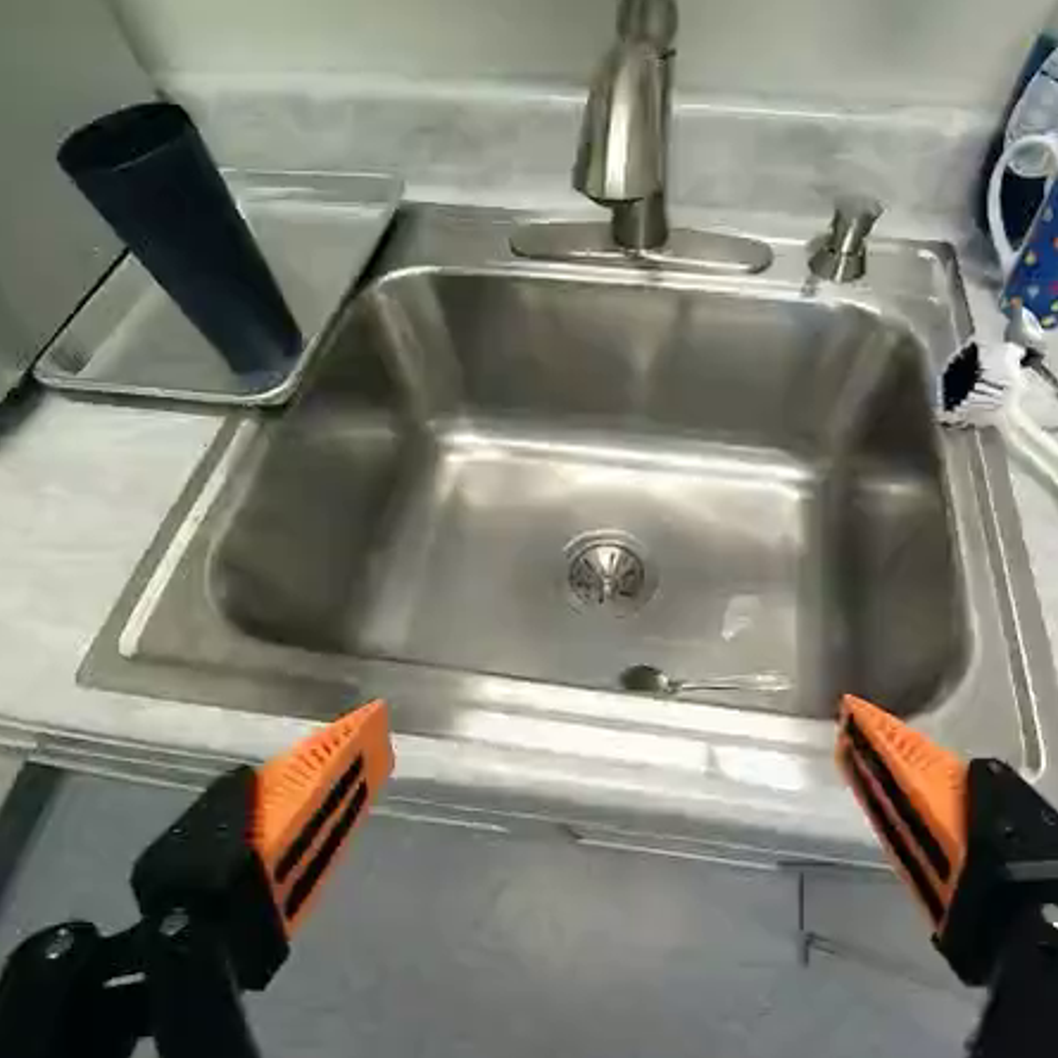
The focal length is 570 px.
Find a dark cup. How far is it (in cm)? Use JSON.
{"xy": [141, 162], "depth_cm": 34.2}
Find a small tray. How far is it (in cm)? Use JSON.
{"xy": [319, 222], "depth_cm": 59.7}
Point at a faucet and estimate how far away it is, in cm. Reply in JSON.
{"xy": [626, 115], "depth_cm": 30.9}
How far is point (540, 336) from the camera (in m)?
0.608
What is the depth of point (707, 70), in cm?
51.9
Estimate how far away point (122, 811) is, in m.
1.128
